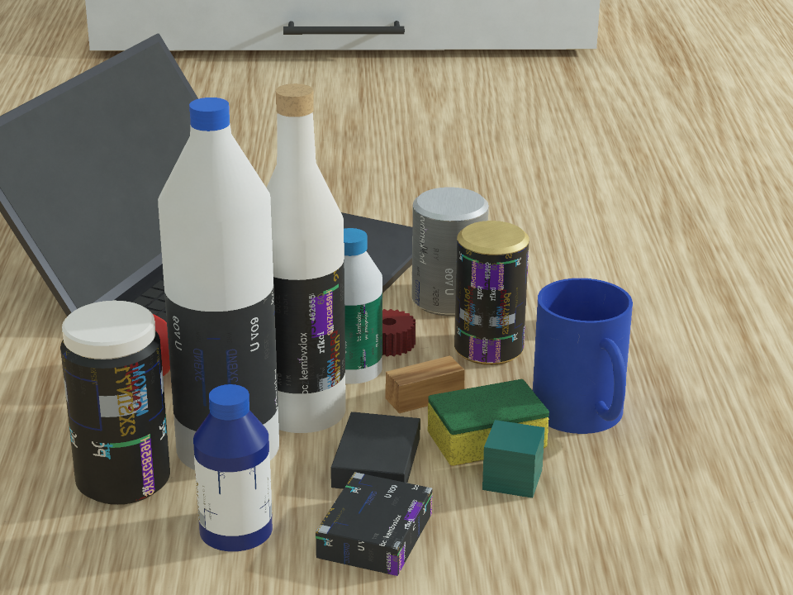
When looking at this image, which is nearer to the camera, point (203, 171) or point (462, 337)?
point (203, 171)

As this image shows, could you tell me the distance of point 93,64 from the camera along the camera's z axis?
2.170 m

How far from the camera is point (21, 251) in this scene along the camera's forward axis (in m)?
1.647

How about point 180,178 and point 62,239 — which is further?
point 62,239

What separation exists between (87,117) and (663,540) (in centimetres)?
74.7

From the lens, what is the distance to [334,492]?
1.261 meters

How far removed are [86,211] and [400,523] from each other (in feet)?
1.773

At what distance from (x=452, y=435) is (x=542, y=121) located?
0.798 m

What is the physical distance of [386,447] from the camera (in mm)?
1281

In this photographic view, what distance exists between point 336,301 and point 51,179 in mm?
380

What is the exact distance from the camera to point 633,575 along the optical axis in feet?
3.833

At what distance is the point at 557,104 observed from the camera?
204.1 cm

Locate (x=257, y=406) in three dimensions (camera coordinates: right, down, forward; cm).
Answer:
(-11.4, 9.0, 126.4)

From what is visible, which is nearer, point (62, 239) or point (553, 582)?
point (553, 582)

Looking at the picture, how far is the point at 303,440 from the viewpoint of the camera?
4.358 ft

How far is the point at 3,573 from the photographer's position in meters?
1.166

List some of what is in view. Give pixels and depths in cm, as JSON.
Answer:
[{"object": "sponge", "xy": [477, 415], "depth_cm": 129.6}, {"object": "block", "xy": [422, 383], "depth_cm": 136.4}]

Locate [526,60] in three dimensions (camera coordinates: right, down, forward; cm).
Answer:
(18.5, -33.7, 219.3)
